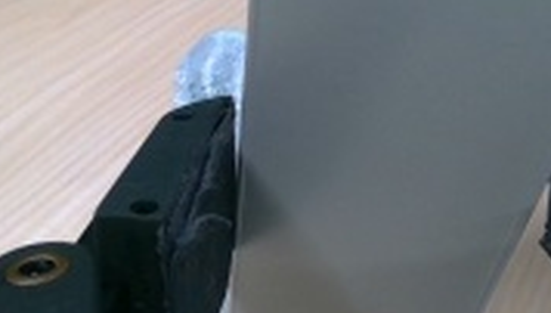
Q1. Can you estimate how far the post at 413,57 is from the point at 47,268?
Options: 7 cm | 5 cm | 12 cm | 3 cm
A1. 5 cm

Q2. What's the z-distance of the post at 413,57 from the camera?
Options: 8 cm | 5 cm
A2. 8 cm

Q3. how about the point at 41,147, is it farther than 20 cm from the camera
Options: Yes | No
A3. Yes

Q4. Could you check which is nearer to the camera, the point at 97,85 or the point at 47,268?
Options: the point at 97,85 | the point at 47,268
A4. the point at 47,268

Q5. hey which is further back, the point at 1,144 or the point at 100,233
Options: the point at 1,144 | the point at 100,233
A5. the point at 1,144

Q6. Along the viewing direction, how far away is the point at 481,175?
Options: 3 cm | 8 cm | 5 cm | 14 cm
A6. 8 cm

